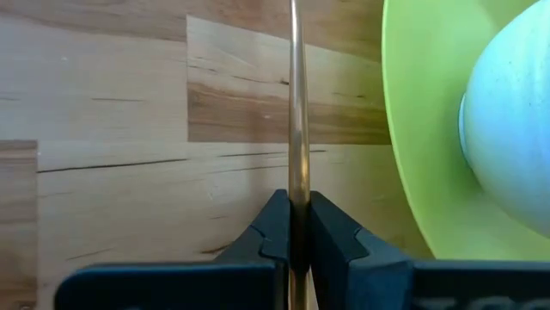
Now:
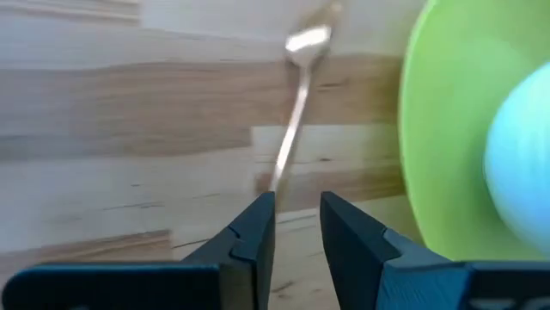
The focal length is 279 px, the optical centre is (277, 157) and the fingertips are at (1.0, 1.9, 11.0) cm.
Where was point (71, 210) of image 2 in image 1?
out of view
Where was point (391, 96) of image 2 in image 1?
[371, 26]
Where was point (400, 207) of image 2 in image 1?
[377, 159]
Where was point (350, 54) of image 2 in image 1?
out of view
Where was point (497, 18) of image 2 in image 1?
out of view
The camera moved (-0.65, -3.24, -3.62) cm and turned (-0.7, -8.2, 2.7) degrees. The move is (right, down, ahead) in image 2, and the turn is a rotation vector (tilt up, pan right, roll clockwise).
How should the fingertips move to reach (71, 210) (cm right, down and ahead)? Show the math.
Same point in image 1: out of view, so can't triangulate
Depth ≈ 10.4 cm
Right of the camera = (x − centre x) × depth ÷ focal length = (71 − 277) × 10.4 ÷ 279 = -7.7 cm
Down from the camera = (y − centre y) × depth ÷ focal length = (210 − 157) × 10.4 ÷ 279 = 2.0 cm
Offset = (right, down, depth) − fingertips = (-7.7, 2.0, 10.4) − (1.0, 1.9, 11.0) = (-8.7, 0.1, -0.6) cm
Would the fingertips close on that exact spot? no
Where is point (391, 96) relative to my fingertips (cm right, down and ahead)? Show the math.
Same point in image 1: (371, 26)
Lens distortion: small
With the camera's turn undone = (371, 26) rotated by (0.7, 8.2, -2.7) degrees = (412, 8)
Shift in y = 8 − 96 = -88 px
Pixels from centre = 8 − 157 = -149 px
Depth = (focal length × move down − pixels from centre × move ahead) ÷ shift = (279 × (-3.24) − (-149) × (-3.62)) ÷ (-88) = (-903.96 − 539.38) ÷ (-88) = -1443.34 ÷ (-88) = 16.4 cm
Right of the camera = (x − centre x) × depth ÷ focal length = (391 − 277) × 16.4 ÷ 279 = 6.7 cm
Down from the camera = (y − centre y) × depth ÷ focal length = (96 − 157) × 16.4 ÷ 279 = -3.6 cm
Offset = (right, down, depth) − fingertips = (6.7, -3.6, 16.4) − (1.0, 1.9, 11.0) = (5.7, -5.5, 5.4) cm
Would the fingertips close on that exact spot? no
